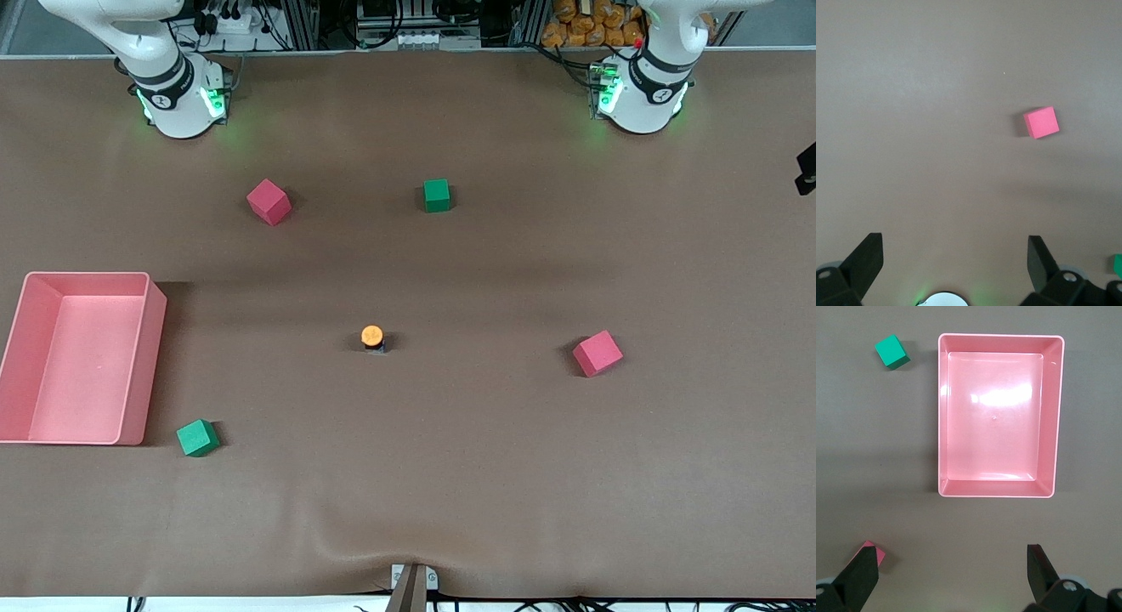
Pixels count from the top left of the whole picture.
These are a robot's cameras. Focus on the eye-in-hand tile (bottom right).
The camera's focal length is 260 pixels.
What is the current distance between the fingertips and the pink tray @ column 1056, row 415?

Approximately 43 centimetres.

